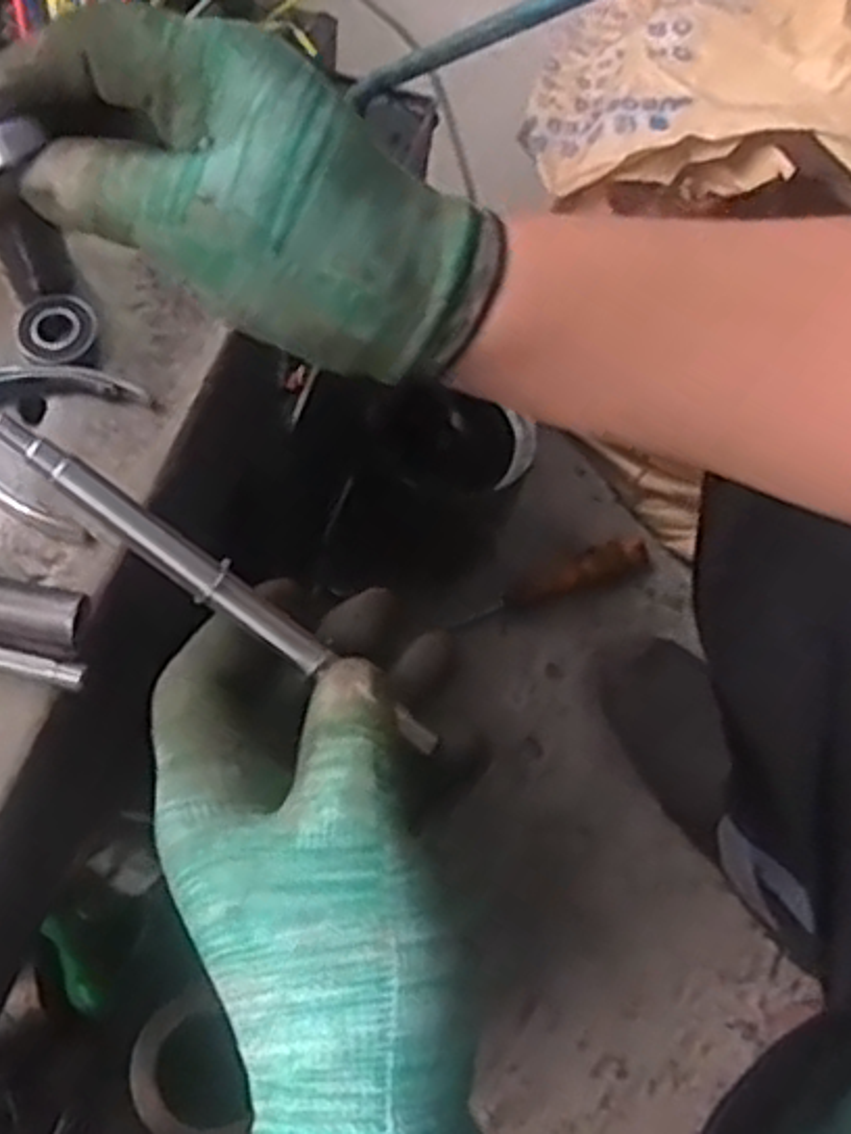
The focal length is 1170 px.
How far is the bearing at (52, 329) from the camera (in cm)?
48.8
